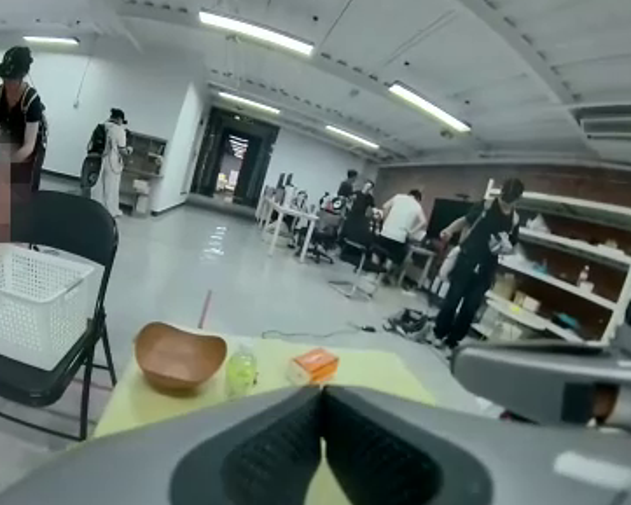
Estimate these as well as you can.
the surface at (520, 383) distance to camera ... 10 cm
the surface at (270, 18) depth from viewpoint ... 237 cm
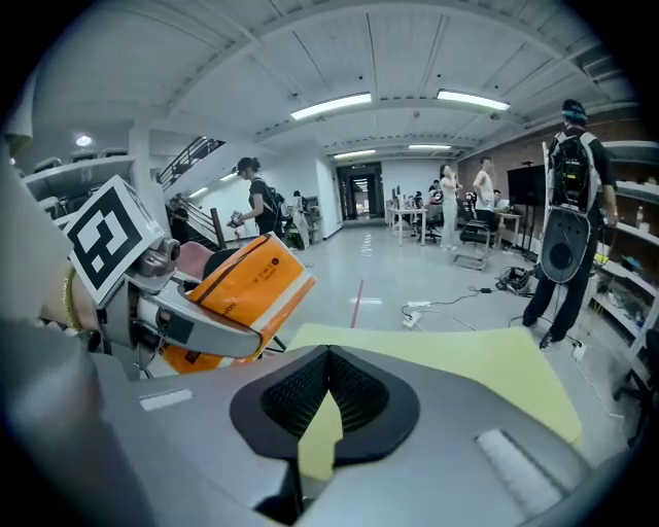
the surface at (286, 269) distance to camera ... 14 cm
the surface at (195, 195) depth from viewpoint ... 452 cm
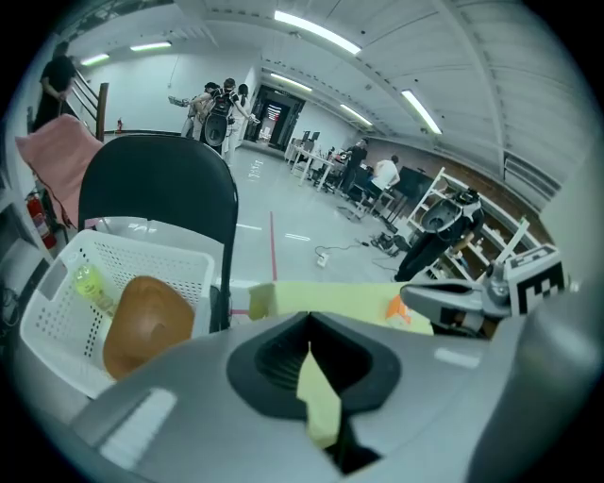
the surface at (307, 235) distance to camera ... 161 cm
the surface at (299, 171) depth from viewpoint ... 375 cm
